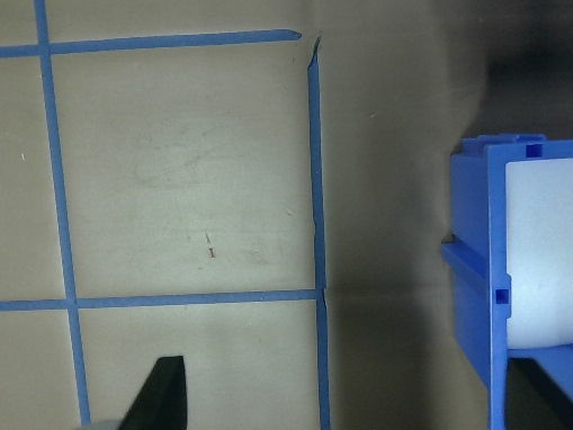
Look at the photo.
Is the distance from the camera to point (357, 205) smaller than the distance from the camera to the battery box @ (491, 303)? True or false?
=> False
